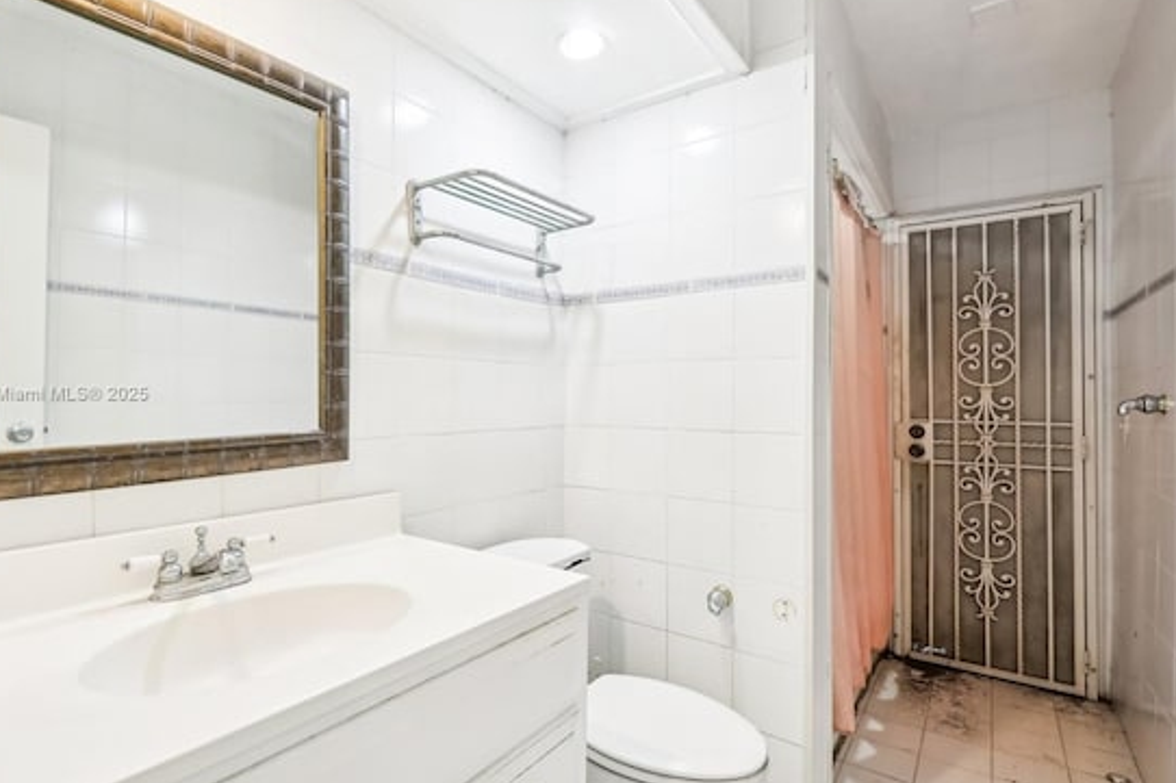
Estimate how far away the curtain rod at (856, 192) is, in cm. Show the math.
Edges: (831, 158), (885, 222)
Physical span ~ 29.3 cm
Span in the image = sqrt((885 - 831)**2 + (222 - 158)**2) = 84 px
Focal length ~ 610 px
Depth = focal length * physical span / span in the image = 610 * 29.3 / 84 = 212.8 cm
